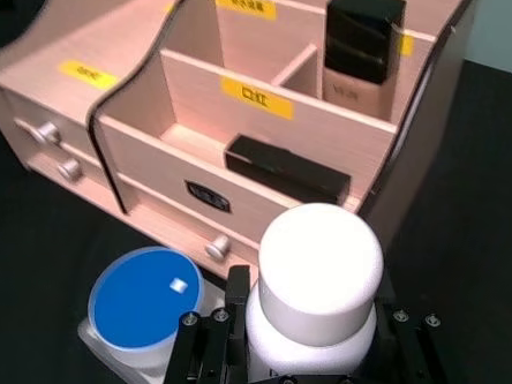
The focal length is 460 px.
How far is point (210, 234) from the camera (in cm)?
28.5
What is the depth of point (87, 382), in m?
0.239
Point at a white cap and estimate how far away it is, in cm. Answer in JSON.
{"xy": [321, 261], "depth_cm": 12.1}
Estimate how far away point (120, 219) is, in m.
0.317
